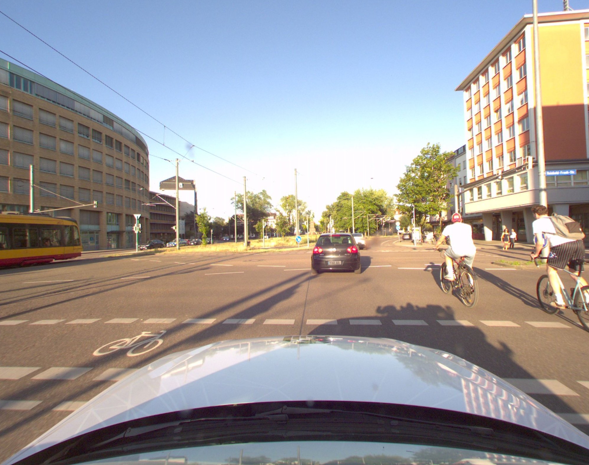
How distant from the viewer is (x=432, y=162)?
37905 mm

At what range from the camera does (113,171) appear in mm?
54954

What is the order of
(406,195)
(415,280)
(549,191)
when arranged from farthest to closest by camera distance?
(406,195) → (549,191) → (415,280)

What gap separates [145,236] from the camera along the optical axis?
73.3m

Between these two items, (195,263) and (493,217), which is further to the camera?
(493,217)

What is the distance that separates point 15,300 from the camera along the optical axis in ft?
24.9

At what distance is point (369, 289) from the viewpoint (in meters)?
7.16

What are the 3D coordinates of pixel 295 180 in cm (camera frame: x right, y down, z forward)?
(34, -776, 4321)

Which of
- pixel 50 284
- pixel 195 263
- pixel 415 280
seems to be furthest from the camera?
pixel 195 263

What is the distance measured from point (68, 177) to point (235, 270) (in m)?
48.0

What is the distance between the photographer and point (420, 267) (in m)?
11.1

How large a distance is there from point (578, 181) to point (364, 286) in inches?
1320

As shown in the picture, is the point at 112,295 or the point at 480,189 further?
the point at 480,189

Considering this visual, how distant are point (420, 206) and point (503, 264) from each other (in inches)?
1205

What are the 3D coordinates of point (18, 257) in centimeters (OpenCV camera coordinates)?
(-1694, 153, 1815)

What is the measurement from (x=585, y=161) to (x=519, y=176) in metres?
5.15

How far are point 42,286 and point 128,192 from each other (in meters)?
57.6

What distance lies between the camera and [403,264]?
11992 millimetres

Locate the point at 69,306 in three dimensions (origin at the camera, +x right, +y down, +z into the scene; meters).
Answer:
(-4.96, 1.62, 6.52)

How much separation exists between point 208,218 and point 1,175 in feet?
86.9

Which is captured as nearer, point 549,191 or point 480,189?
point 549,191

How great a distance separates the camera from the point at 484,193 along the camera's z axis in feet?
119

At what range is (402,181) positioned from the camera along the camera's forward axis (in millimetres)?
48865
